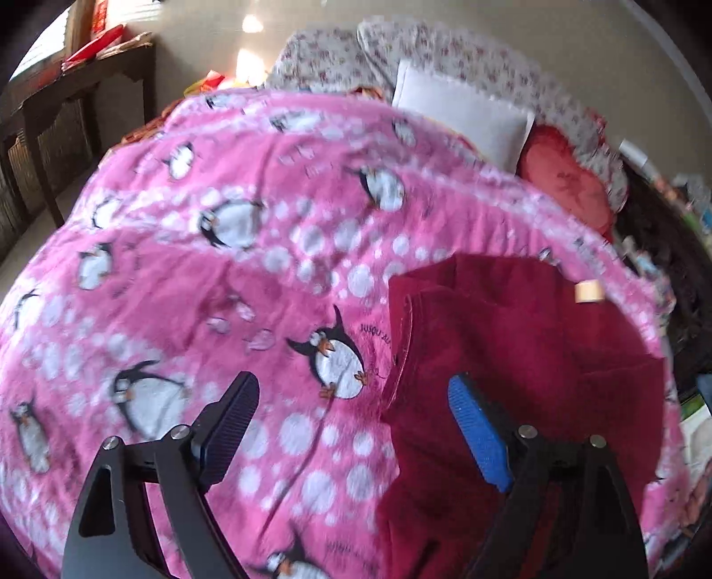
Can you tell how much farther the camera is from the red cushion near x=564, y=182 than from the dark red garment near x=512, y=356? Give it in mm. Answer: 418 mm
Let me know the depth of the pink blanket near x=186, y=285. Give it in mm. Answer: 152 mm
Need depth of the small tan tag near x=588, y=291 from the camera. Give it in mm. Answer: 183 mm
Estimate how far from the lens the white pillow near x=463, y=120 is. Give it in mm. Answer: 532 mm
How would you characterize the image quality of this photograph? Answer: The image is somewhat soft and slightly blurred, although the main items remain recognizable.
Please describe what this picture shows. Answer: The picture shows a dark red garment lying on a bed covered with a pink, penguin-patterned blanket, with pillows at the far end and two black gripper fingers in the foreground.
